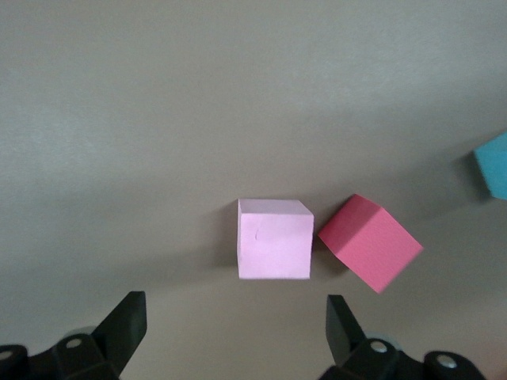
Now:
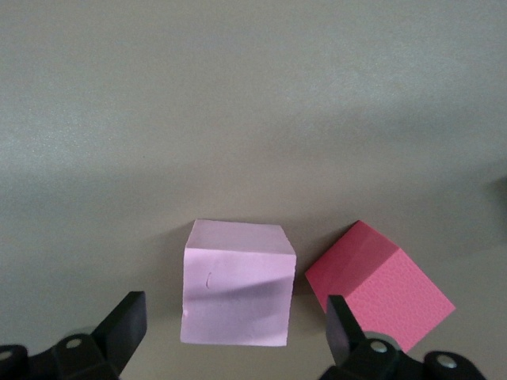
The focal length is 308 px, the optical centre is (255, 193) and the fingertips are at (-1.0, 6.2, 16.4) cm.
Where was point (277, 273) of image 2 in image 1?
[301, 227]
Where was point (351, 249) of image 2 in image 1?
[350, 213]
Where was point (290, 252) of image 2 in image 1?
[309, 213]
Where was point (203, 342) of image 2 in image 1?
[255, 277]
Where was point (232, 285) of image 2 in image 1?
[272, 237]
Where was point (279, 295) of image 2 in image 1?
[303, 243]
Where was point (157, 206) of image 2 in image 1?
[210, 190]
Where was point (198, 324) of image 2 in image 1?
[251, 265]
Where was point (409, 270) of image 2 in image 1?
[390, 223]
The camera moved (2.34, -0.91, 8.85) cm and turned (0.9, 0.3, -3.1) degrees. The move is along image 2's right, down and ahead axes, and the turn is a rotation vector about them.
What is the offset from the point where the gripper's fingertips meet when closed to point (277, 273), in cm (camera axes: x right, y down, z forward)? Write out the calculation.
Match in image 1: (301, 227)
Lens distortion: small
With the camera's turn undone = (301, 227) rotated by (-0.9, -0.3, 3.1) degrees = (297, 234)
Shift in y = 234 - 273 = -39 px
Pixels from centre = 234 - 193 = 41 px
Depth = (focal length × move down - pixels from centre × move ahead) / shift = (308 × (-0.91) - 41 × 8.85) / (-39) = (-280.28 - 362.85) / (-39) = -643.13 / (-39) = 16.5 cm
Right of the camera = (x - centre x) × depth / focal length = (277 - 255) × 16.5 / 308 = 1.2 cm
Down from the camera = (y - centre y) × depth / focal length = (273 - 193) × 16.5 / 308 = 4.3 cm
Offset = (right, down, depth) - fingertips = (1.2, 4.3, 16.5) - (-1.0, 6.2, 16.4) = (2.2, -1.9, 0.1) cm
Would closing now pinch that exact spot? no
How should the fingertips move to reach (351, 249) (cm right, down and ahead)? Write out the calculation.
Match in image 1: (350, 213)
Lens distortion: small
With the camera's turn undone = (350, 213) rotated by (-0.9, -0.3, 3.1) degrees = (347, 223)
Shift in y = 223 - 249 = -26 px
Pixels from centre = 223 - 193 = 30 px
Depth = (focal length × move down - pixels from centre × move ahead) / shift = (308 × (-0.91) - 30 × 8.85) / (-26) = (-280.28 - 265.5) / (-26) = -545.78 / (-26) = 21.0 cm
Right of the camera = (x - centre x) × depth / focal length = (351 - 255) × 21.0 / 308 = 6.5 cm
Down from the camera = (y - centre y) × depth / focal length = (249 - 193) × 21.0 / 308 = 3.8 cm
Offset = (right, down, depth) - fingertips = (6.5, 3.8, 21.0) - (-1.0, 6.2, 16.4) = (7.5, -2.4, 4.6) cm
Would closing now pinch that exact spot? no
